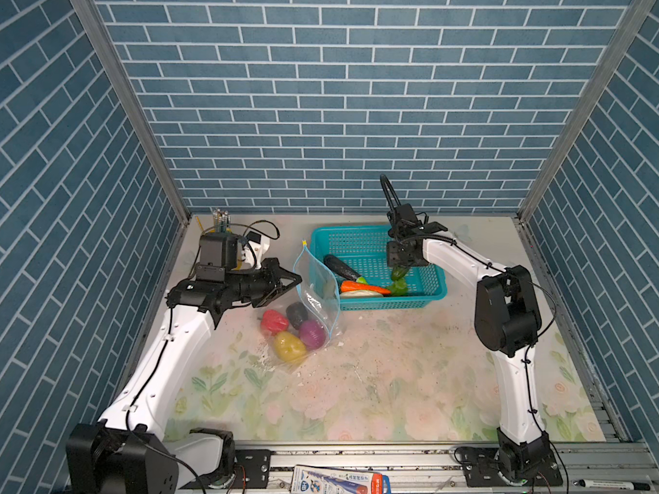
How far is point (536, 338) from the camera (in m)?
0.61
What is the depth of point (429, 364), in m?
0.90
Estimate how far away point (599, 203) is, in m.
0.92
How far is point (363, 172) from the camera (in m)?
1.14
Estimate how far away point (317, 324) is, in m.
0.84
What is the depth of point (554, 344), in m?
0.95
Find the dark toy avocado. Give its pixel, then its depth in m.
(296, 313), 0.934 m
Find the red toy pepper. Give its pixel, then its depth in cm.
(272, 321), 92.4 cm
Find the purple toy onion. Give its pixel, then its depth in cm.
(313, 336), 86.8 cm
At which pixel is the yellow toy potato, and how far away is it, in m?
(287, 345), 0.877 m
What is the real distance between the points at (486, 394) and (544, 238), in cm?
59.1
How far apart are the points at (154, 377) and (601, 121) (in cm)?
112.8
